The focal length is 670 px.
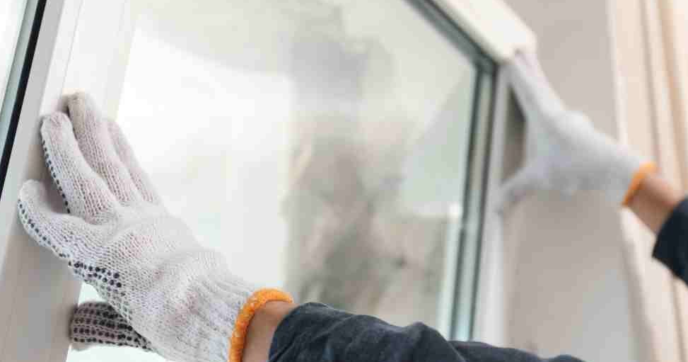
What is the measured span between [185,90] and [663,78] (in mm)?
827

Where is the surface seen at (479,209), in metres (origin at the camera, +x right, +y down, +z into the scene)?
(0.23, 0.05, 1.15)

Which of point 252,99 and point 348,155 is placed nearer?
point 252,99

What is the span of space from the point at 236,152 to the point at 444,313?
50 cm

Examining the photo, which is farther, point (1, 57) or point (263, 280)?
point (263, 280)

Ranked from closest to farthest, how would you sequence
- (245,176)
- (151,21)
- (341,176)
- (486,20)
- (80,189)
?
(80,189)
(151,21)
(245,176)
(341,176)
(486,20)

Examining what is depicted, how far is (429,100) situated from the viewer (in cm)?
106

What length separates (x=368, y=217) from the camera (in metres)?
0.91

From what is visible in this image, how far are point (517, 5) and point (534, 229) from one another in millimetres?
433

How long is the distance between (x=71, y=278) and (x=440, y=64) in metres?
0.72

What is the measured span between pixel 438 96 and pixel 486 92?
0.47 feet

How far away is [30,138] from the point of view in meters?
0.49

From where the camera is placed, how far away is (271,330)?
466 millimetres

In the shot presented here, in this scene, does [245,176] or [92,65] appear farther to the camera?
[245,176]

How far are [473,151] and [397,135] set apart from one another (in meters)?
0.23

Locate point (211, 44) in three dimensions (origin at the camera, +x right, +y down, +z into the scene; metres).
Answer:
(-0.14, -0.14, 0.69)

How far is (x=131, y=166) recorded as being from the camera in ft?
1.74

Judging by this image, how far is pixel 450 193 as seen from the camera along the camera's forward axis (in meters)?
1.10

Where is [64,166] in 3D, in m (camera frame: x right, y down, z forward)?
(-0.20, -0.01, 0.48)

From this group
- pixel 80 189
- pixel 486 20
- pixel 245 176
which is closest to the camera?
pixel 80 189

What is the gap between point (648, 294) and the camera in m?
0.95

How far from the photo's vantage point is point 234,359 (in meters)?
0.47

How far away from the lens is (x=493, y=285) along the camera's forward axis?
42.8 inches
